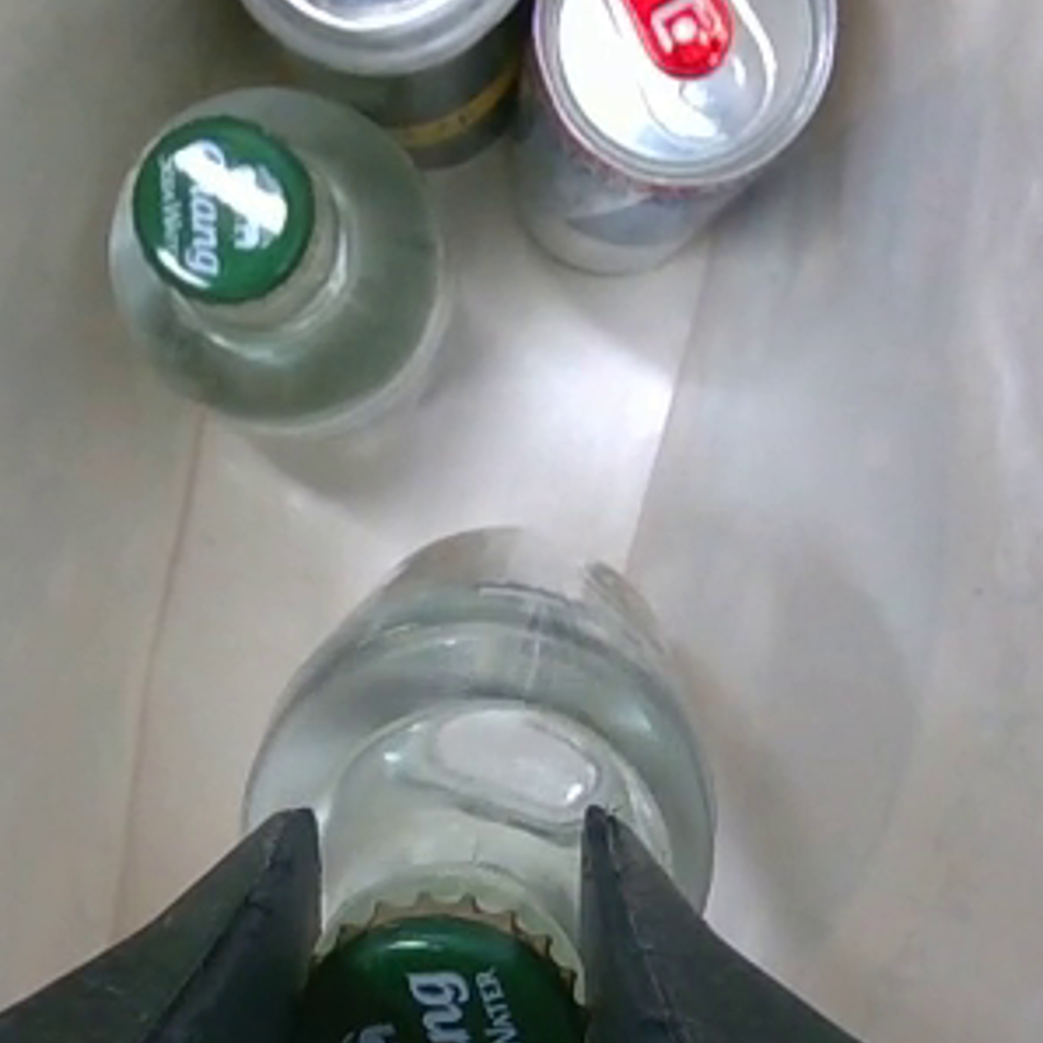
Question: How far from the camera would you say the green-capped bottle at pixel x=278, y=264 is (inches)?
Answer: 8.0 in

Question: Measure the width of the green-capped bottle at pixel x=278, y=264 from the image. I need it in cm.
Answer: 5.9 cm

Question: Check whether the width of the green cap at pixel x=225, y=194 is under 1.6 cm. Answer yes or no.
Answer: no

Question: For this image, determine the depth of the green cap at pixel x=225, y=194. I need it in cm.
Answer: 20.0 cm

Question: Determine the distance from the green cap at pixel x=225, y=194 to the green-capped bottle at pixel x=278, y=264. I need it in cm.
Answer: 1.2 cm

